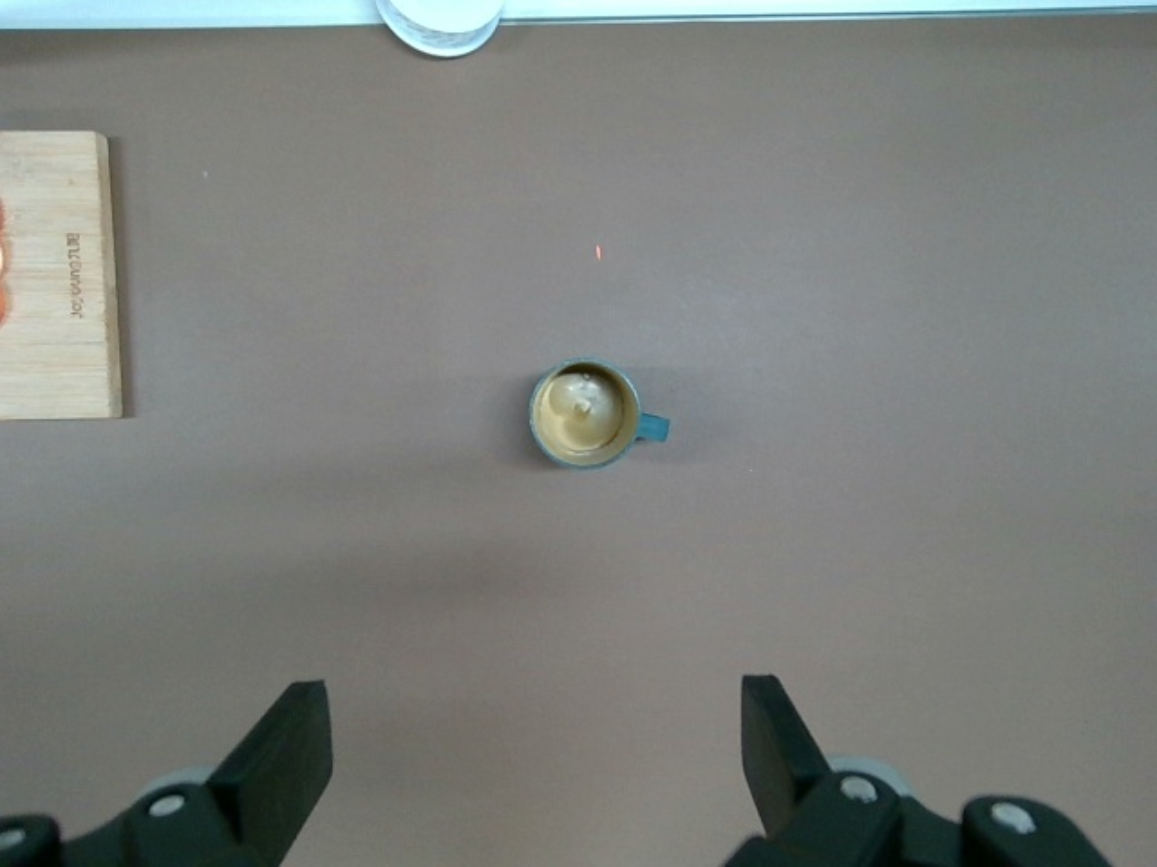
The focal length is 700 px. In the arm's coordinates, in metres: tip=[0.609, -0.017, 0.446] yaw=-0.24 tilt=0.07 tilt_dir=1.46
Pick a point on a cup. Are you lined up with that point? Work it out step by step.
Cup: at (588, 419)
Going straight down, the gripper lands at: (570, 482)
Gap right in the picture ≈ 0.016 m
Gap up in the picture ≈ 0.053 m
Picture right, in the arm's axes = (cos(yaw), sin(yaw)) = (cos(-0.24), sin(-0.24)) = (0.971, -0.238)
Picture up, in the arm's axes = (-sin(yaw), cos(yaw)) = (0.238, 0.971)
Move = gap right × picture right + gap up × picture up = 0.016 × (0.971, -0.238) + 0.053 × (0.238, 0.971) = (0.028, 0.048) m
Target = tip + move = (0.609, -0.017) + (0.028, 0.048) = (0.637, 0.031) m
Distance to move = √(0.028² + 0.048²) = 0.056 m
Lined up (within 0.02 m)? 0.056 ≥ 0.02, so no
